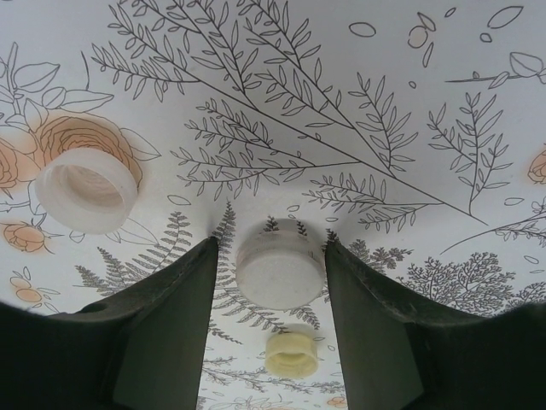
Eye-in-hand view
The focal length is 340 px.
hand lateral shift for the white cap at [86, 188]: 7.4 cm left
the pale yellowish cap at [291, 352] side relative to gripper (left/right): right
